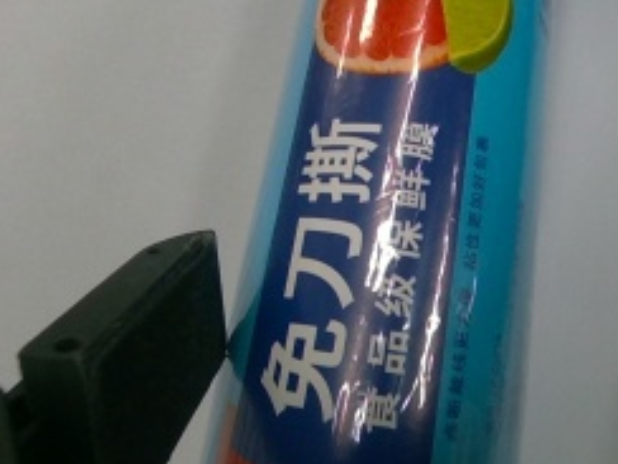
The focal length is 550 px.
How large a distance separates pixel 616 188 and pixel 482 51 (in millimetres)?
71

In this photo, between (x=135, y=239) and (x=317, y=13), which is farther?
(x=135, y=239)

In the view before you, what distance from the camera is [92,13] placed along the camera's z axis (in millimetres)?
184

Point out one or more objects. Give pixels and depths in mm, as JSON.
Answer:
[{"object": "roll", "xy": [393, 234], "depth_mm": 91}]

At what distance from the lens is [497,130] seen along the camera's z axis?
96 millimetres

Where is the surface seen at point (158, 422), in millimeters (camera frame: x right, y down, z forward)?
(-19, 25, 77)

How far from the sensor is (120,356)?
0.224 feet

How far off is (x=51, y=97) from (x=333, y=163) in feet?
0.389

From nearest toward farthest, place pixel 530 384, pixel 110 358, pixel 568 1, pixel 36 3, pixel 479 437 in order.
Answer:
pixel 110 358 < pixel 479 437 < pixel 530 384 < pixel 568 1 < pixel 36 3

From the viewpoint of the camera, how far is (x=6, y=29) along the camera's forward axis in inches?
7.39

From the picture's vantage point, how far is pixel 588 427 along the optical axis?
0.421 feet

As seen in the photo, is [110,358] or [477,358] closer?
[110,358]

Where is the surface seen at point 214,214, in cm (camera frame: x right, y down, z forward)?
(-2.6, -0.5, 16.0)

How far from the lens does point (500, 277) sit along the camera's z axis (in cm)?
9.2

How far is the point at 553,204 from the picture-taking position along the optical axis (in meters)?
0.143

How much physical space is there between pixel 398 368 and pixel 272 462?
0.025 meters

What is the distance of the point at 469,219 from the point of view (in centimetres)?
9.2

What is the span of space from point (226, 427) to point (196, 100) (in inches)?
4.28
